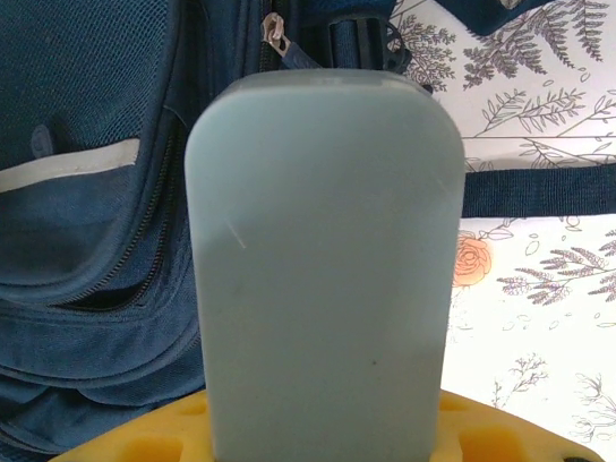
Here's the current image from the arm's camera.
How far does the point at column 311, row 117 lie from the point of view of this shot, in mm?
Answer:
The camera is 57 mm from the point at column 311, row 117.
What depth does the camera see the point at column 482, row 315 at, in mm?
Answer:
Roughly 230 mm from the viewpoint.
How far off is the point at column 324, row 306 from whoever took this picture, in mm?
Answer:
About 63 mm from the camera.
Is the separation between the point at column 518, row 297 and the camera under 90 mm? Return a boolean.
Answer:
False
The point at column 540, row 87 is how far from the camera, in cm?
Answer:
23 cm.
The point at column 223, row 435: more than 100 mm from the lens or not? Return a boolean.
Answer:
False
